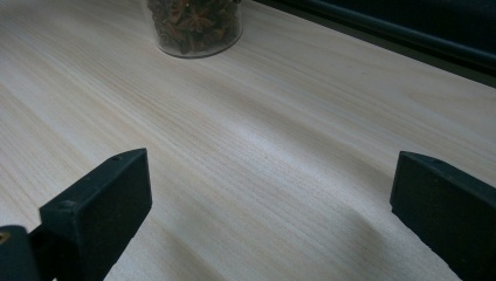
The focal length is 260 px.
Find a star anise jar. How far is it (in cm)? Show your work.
Pixel: (197, 25)
Endpoints: (153, 28), (241, 28)
Span in the image = 241 - 153 = 88 px
Physical span ≈ 5.7 cm
Distance = focal length × physical span / span in the image = 260 × 5.7 / 88 = 16.8 cm
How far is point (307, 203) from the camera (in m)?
0.110
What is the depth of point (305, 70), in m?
0.158
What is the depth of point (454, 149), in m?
0.123
